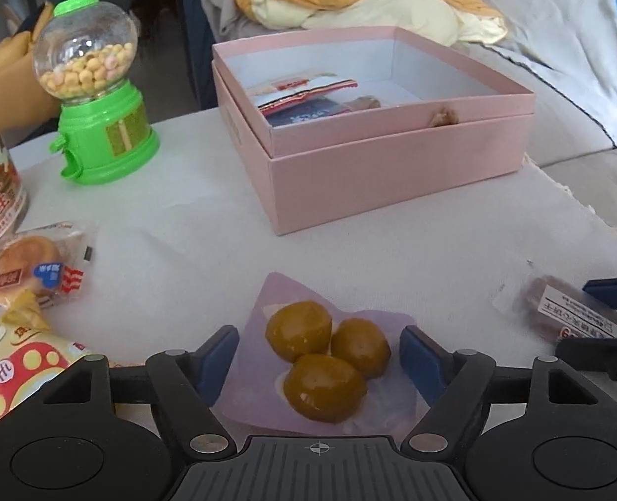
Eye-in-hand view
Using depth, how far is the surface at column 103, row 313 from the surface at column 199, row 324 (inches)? Roughly 2.2 inches.
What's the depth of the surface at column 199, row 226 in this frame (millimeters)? Approximately 218 millimeters.
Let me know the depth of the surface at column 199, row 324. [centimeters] Maybe 17.0 centimeters.
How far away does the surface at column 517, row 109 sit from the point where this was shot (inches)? 8.4 inches from the camera.
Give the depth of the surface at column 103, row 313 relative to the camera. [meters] It's about 0.173 meters away.
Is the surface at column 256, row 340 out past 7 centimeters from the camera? yep
